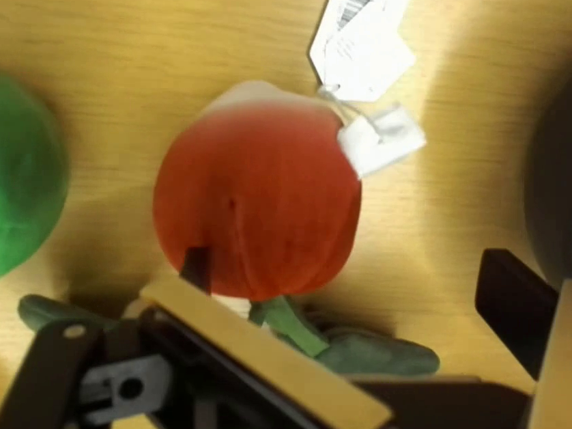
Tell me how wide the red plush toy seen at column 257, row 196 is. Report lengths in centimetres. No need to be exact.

7 cm

